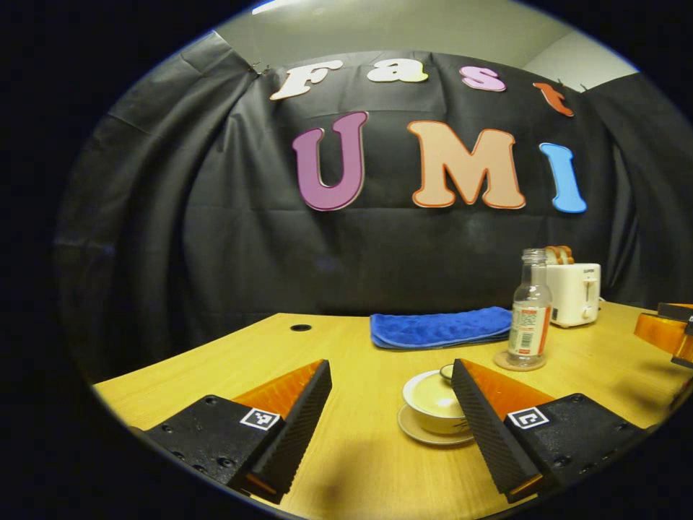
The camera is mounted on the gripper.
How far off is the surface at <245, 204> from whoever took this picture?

Roughly 72.7 cm.

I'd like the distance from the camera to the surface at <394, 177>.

I'd estimate 62.2 cm.

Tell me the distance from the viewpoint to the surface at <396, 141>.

Approximately 61.8 cm.

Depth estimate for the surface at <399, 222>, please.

63.1 cm or so.

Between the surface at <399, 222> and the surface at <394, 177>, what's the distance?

Estimated: 15.3 cm.

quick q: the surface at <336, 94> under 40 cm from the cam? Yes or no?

No.

